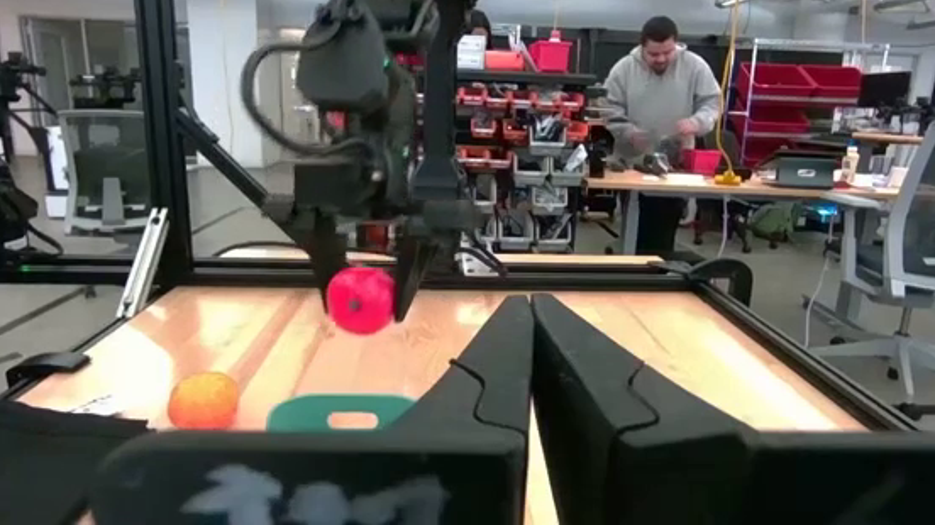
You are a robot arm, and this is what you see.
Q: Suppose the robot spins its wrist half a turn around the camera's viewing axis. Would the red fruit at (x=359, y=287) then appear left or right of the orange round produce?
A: left
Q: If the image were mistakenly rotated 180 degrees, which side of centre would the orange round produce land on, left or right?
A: right
